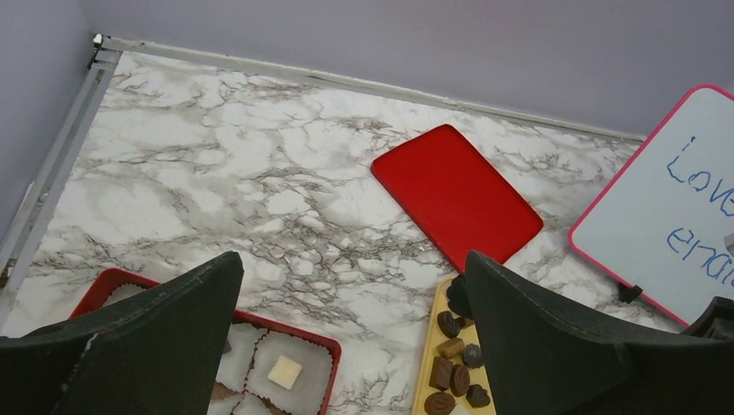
<question>Is the cream square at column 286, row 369 on the right-hand or left-hand side of the red box at column 113, row 277 in this picture?
A. right
B. left</question>
<answer>A. right</answer>
<question>Is the gripper to the right or left of the tray at column 434, row 336 in the image?
A. right
B. left</question>
<answer>B. left</answer>
<question>If you start at the cream square and move toward the red box at column 113, row 277 in the picture, do you go down or up?
A. down
B. up</question>
<answer>B. up</answer>
